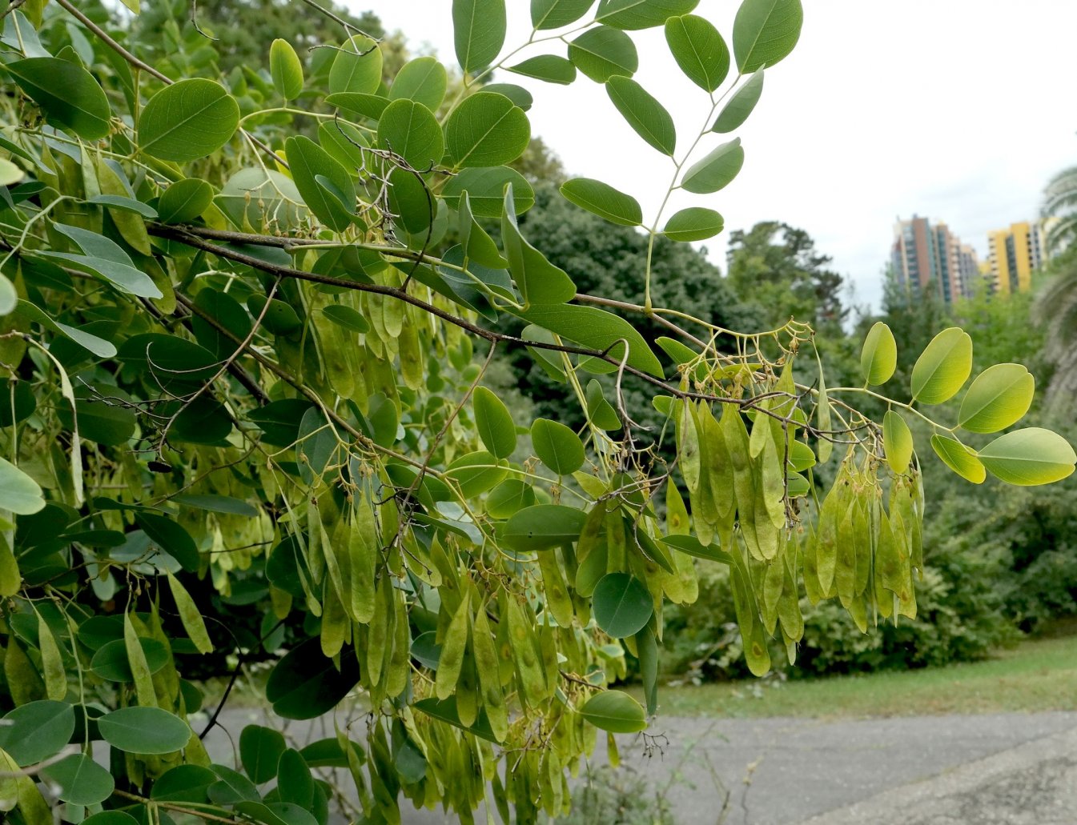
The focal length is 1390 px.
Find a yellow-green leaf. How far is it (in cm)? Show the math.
Location: (942, 367)
Opposite edges: (922, 400), (964, 330)
Apparent size = √((964 − 922)² + (400 − 330)²) = 82 px
Actual size ≈ 3.7 cm
Distance = focal length × actual size / apparent size = 1390 × 3.7 / 82 = 62.7 cm
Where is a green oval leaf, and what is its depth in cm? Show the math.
Location: (596, 333)
Opposite edges: (530, 306), (661, 365)
Apparent size = √((661 − 530)² + (365 − 306)²) = 144 px
Actual size ≈ 6.4 cm
Distance = focal length × actual size / apparent size = 1390 × 6.4 / 144 = 61.8 cm
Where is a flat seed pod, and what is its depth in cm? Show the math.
Location: (489, 675)
Opposite edges: (478, 611), (501, 741)
Apparent size = √((501 − 478)² + (741 − 611)²) = 132 px
Actual size ≈ 5.8 cm
Distance = focal length × actual size / apparent size = 1390 × 5.8 / 132 = 61.1 cm
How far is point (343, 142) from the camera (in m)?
0.72
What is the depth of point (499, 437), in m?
0.70
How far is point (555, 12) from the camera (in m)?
0.70
